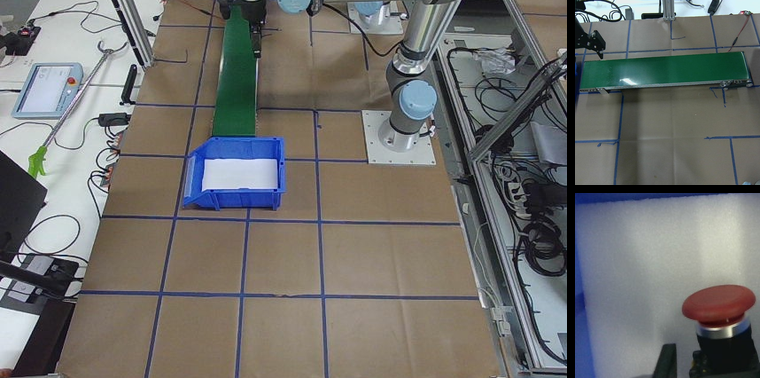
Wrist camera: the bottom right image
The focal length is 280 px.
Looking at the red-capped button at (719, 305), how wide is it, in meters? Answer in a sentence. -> The red-capped button at (719, 305) has a width of 0.037 m.
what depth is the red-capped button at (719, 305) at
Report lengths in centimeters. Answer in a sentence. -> The red-capped button at (719, 305) lies at roughly 14.2 cm from the camera.
